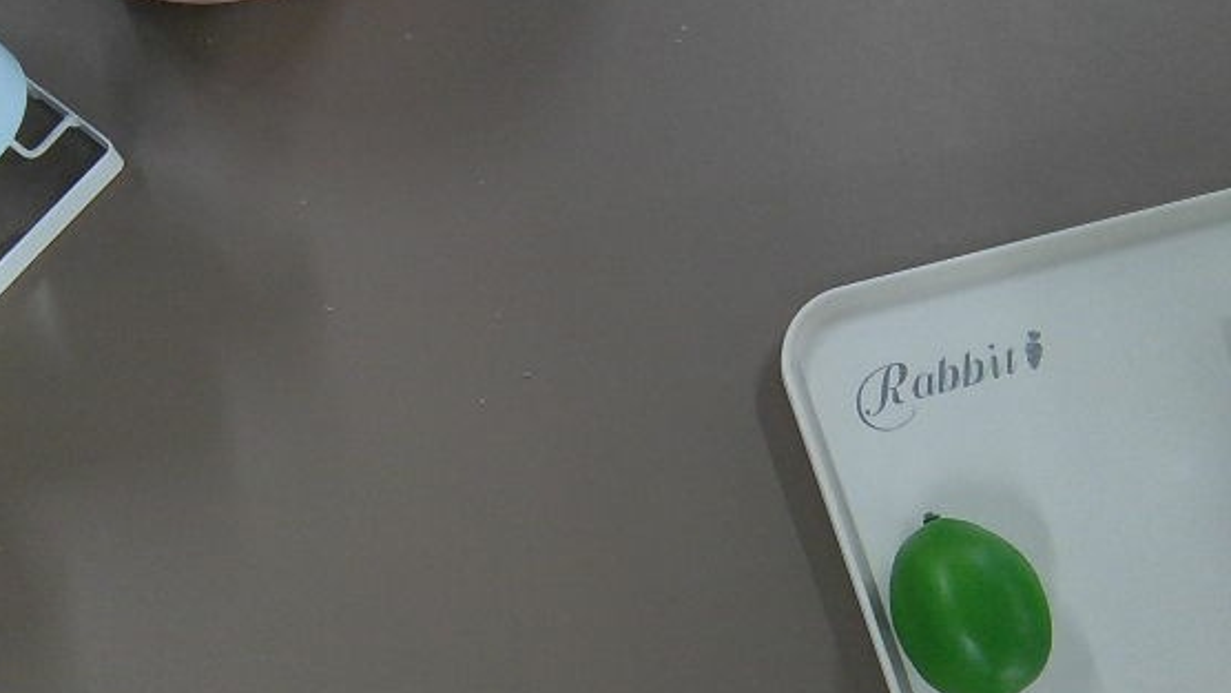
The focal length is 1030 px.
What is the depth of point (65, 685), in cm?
40.7
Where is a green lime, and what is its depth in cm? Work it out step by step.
Pixel: (970, 609)
Edges: (914, 665), (1024, 556)
Apparent span = sqrt((1024 - 914)^2 + (665 - 556)^2) = 155 px
True span ≈ 5.7 cm
Depth = focal length * true span / apparent span = 1030 * 5.7 / 155 = 37.9 cm
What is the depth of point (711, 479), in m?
0.429
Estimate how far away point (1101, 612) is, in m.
0.416
